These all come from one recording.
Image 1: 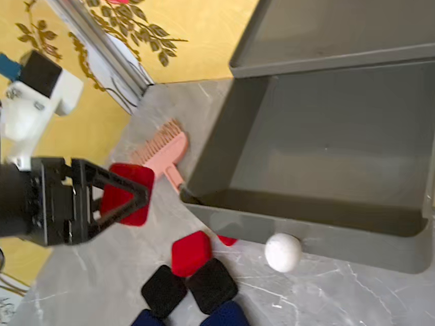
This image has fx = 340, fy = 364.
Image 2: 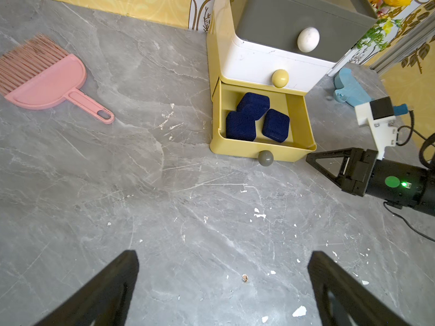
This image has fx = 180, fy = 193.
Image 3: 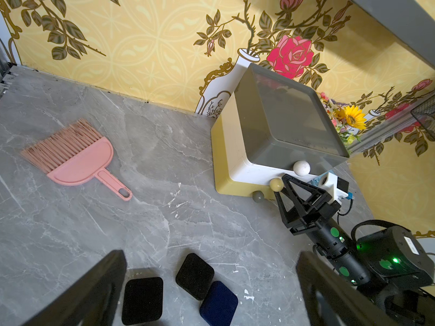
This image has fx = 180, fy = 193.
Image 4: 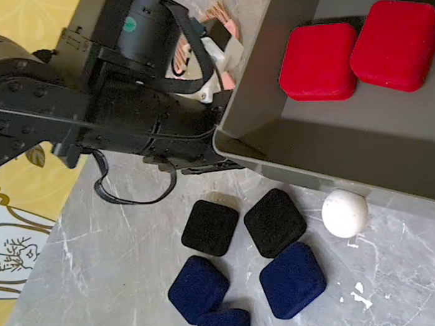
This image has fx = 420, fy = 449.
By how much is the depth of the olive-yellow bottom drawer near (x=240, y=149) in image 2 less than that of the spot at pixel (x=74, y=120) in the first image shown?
476 mm
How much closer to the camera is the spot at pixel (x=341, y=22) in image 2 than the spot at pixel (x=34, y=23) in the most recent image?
498 mm
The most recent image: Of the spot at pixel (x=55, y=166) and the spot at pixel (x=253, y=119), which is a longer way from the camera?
The spot at pixel (x=55, y=166)
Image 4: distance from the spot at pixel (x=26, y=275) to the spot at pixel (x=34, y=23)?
374 mm
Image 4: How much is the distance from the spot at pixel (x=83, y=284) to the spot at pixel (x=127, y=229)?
90 mm
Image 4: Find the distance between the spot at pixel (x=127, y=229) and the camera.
650 mm
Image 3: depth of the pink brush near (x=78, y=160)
341 mm
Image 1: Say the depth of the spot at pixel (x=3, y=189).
272 mm
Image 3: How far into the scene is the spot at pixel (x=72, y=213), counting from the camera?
306 mm
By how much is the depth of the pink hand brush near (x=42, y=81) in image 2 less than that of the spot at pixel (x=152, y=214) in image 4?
323 mm
